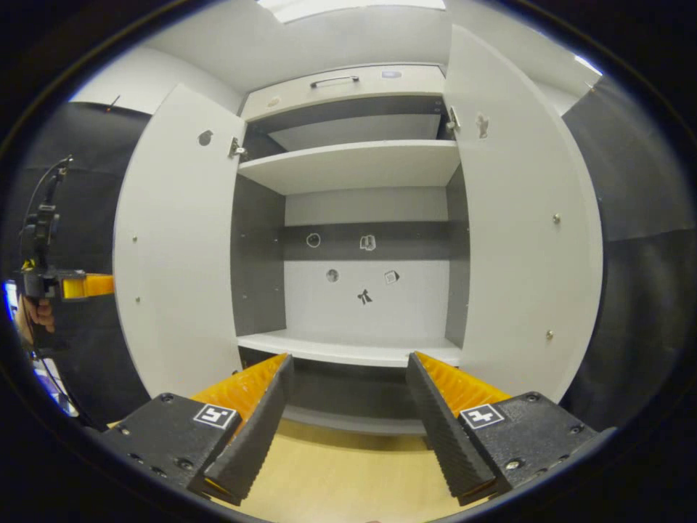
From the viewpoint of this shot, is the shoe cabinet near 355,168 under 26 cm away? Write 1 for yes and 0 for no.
0
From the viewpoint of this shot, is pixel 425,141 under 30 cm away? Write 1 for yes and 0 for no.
0
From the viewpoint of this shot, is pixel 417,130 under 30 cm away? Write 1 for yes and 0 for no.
0
